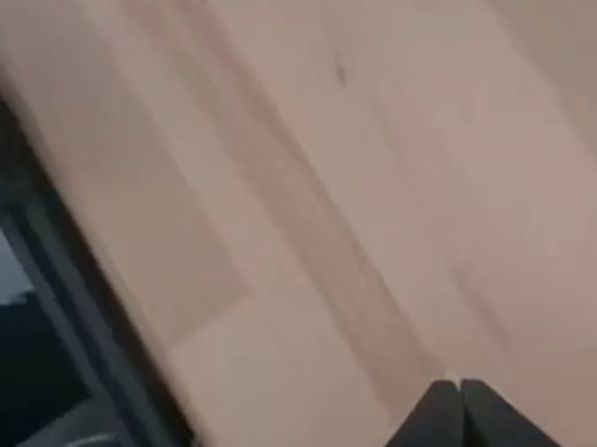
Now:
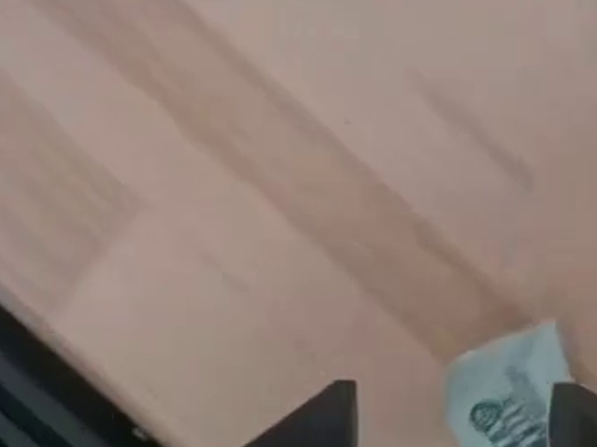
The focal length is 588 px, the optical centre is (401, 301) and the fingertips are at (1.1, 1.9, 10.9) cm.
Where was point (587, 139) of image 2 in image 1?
[554, 329]
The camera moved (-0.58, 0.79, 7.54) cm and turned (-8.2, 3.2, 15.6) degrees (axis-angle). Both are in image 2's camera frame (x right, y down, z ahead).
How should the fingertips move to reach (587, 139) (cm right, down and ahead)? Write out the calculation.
In image 1: (554, 329)
Lens distortion: small
Corrected for the turn = (554, 329) rotated by (8.2, -3.2, -15.6) degrees = (511, 208)
Disparity in x = 511 - 587 = -76 px
Pixels from centre = 511 - 401 = 110 px
Depth = (focal length * move right - pixels from centre * move ahead) / disparity = (588 * (-0.58) - 110 * 7.54) / (-76) = (-341.04 - 829.4) / (-76) = -1170.44 / (-76) = 15.4 cm
Right of the camera = (x - centre x) * depth / focal length = (587 - 401) * 15.4 / 588 = 4.9 cm
Down from the camera = (y - centre y) * depth / focal length = (139 - 301) * 15.4 / 588 = -4.2 cm
From the fingertips = (right, down, depth) - fingertips = (4.9, -4.2, 15.4) - (1.1, 1.9, 10.9) = (3.8, -6.1, 4.5) cm
Would the fingertips close on that exact spot? no
